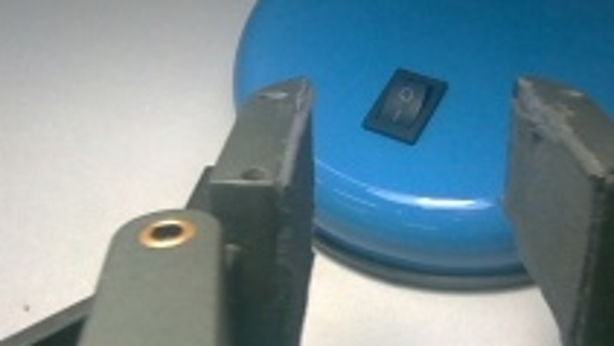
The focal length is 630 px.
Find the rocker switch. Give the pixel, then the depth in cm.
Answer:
(405, 103), 16.6 cm

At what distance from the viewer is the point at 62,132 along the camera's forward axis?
0.739 feet

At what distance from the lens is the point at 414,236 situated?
0.508ft

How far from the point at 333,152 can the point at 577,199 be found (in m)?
0.091

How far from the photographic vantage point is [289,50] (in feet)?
0.611

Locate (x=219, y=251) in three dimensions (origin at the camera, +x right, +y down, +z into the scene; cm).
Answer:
(-0.9, 0.8, 7.1)

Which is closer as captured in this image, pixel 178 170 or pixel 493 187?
pixel 493 187

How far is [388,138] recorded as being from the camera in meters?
0.163

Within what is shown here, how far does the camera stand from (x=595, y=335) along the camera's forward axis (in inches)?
3.15

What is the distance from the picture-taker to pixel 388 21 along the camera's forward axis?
0.183 m

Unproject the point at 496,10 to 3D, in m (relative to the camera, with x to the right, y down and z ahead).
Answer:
(0.055, -0.047, 0.176)

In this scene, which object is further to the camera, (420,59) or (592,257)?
(420,59)

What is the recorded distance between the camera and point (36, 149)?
22.4cm

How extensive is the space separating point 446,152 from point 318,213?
0.122ft

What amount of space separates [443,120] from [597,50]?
0.153 feet

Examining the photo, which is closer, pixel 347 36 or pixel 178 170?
pixel 347 36

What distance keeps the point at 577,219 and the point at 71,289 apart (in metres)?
0.154

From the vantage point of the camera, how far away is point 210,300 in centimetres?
6.3
